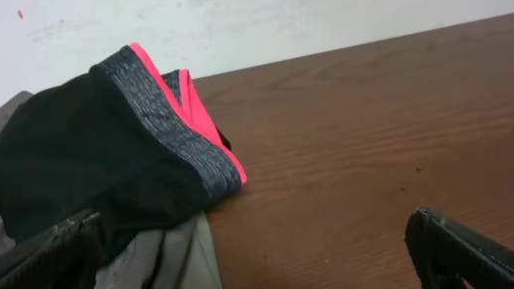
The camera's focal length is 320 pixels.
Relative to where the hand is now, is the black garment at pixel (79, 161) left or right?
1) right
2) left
2
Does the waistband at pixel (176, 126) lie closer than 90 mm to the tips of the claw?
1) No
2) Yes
1
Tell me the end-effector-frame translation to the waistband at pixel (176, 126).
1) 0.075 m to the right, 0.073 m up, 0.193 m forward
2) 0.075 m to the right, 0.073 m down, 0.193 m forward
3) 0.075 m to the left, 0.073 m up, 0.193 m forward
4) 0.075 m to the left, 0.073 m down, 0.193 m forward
4
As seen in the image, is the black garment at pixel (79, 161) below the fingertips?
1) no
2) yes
1
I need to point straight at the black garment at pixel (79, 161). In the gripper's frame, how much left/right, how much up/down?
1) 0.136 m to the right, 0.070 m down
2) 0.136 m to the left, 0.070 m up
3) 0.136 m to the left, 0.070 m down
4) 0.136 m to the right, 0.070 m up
3
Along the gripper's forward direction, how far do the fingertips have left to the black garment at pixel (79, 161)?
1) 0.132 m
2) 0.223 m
1
